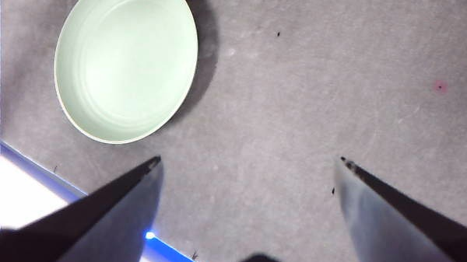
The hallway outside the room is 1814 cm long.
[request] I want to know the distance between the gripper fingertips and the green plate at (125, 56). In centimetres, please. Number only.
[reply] 35.5
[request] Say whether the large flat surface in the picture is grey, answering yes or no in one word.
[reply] Yes
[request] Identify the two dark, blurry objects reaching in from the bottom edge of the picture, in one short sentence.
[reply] They are the fingers of the gripper.
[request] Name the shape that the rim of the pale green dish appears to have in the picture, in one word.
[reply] Oval
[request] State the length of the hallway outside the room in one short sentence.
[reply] The hallway is 1814 cm long.
